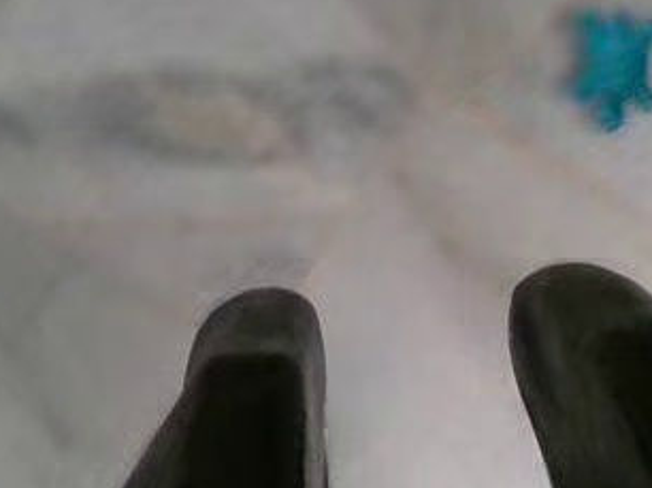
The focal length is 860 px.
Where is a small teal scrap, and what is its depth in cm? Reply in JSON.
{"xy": [614, 60], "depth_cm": 63.6}
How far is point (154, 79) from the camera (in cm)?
66.8
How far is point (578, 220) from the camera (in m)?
0.650
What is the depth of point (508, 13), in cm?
65.8
